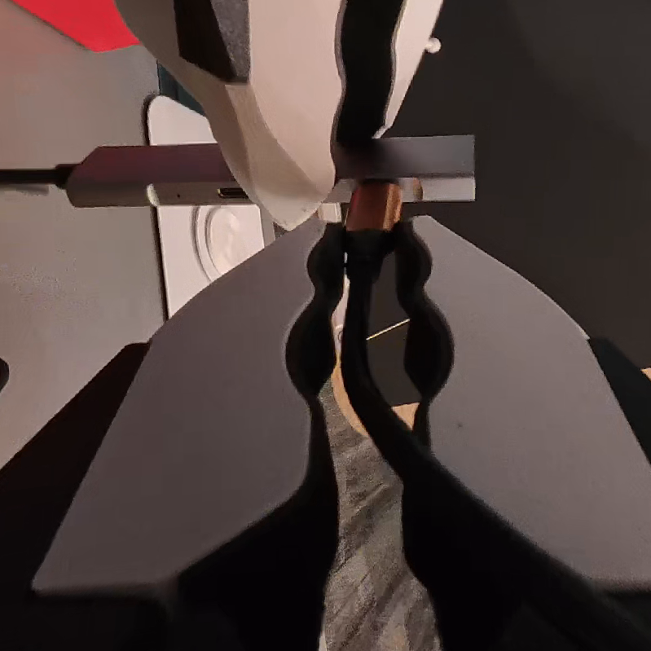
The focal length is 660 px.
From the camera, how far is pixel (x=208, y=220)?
0.537 m
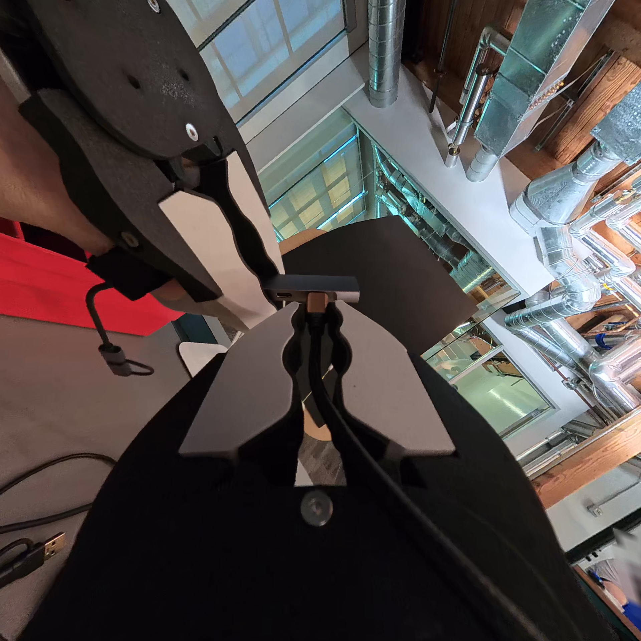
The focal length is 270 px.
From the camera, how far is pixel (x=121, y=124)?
0.079 m
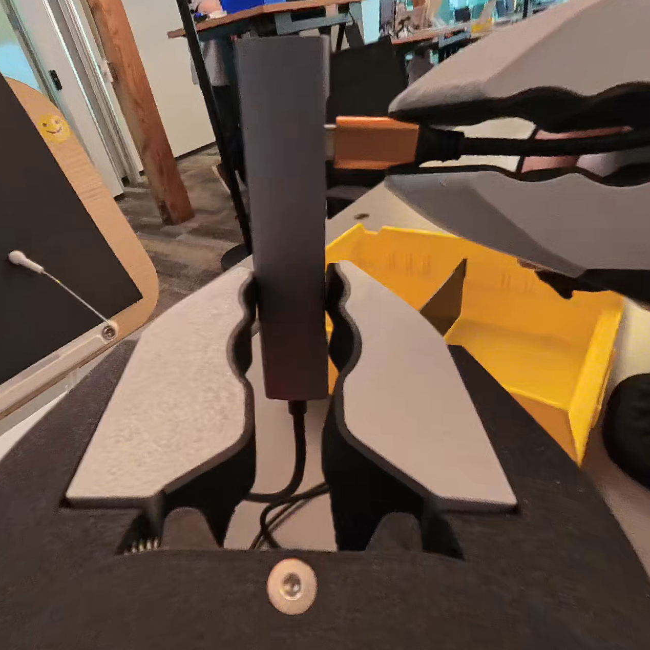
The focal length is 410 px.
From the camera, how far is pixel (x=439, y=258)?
0.493 m
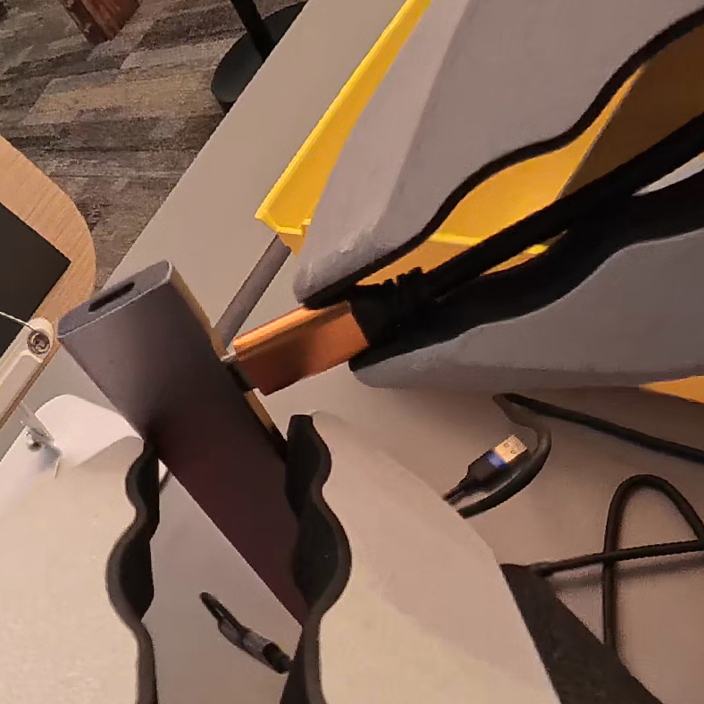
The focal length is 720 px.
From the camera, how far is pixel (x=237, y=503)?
0.132 m
